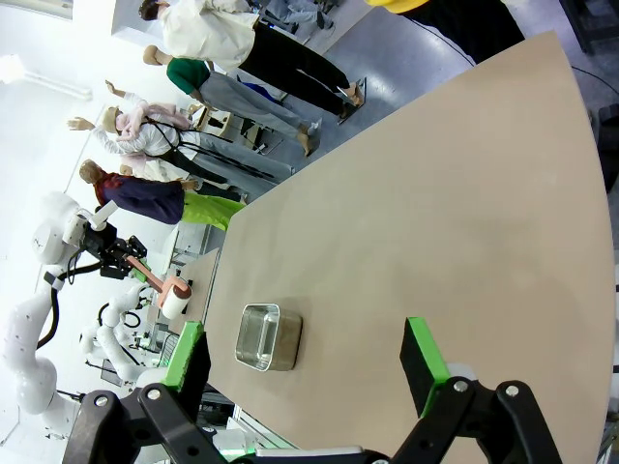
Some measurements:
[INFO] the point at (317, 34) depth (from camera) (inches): 137.4
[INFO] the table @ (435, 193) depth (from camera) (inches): 18.0
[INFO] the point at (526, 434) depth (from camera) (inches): 2.8
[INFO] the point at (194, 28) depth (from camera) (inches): 63.3
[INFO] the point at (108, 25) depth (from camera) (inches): 103.5
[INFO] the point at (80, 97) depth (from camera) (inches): 122.5
